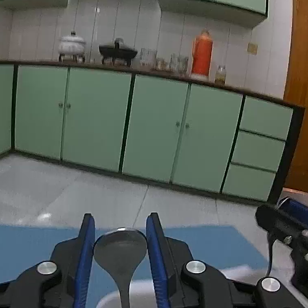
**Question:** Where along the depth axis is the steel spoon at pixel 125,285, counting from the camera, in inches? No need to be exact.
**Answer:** 4in

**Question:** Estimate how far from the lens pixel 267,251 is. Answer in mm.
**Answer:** 1214mm

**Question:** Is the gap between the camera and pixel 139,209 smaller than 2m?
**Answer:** yes

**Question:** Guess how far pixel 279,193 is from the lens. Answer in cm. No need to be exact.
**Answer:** 166cm

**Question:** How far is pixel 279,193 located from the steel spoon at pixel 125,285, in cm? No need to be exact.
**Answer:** 183cm

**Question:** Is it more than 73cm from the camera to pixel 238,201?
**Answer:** yes

